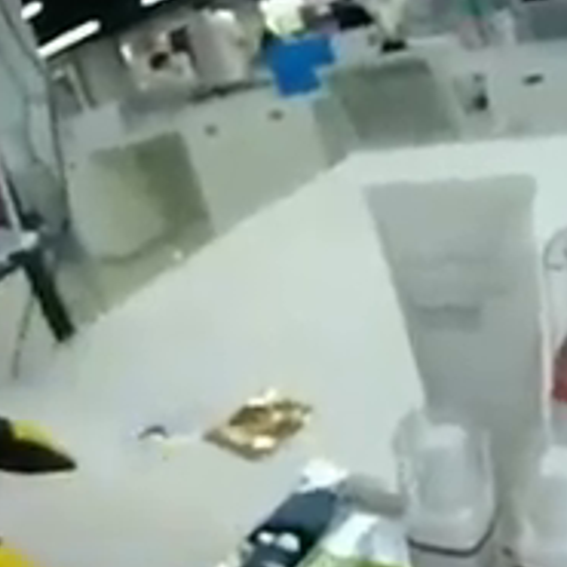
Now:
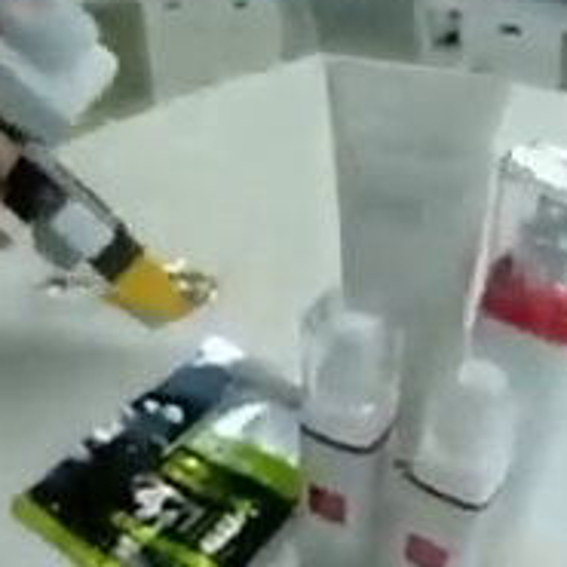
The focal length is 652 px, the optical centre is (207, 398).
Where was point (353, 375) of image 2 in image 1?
[448, 485]
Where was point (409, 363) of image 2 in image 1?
[497, 461]
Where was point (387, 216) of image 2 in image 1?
[450, 327]
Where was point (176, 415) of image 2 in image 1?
[291, 543]
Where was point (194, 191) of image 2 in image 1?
[270, 318]
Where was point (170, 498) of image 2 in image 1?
out of view
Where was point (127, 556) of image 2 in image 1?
out of view
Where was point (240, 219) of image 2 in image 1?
[319, 338]
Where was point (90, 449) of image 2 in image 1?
out of view
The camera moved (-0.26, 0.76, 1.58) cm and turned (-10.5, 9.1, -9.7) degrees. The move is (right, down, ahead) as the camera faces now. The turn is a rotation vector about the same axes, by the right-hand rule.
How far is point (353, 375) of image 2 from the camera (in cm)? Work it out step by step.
Same point in image 1: (448, 485)
Lens distortion: too large to triangulate
Depth by eye: about 19.3 cm
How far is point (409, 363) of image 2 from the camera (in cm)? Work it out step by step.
Same point in image 1: (497, 461)
Lens distortion: too large to triangulate
Depth by eye: about 22.4 cm
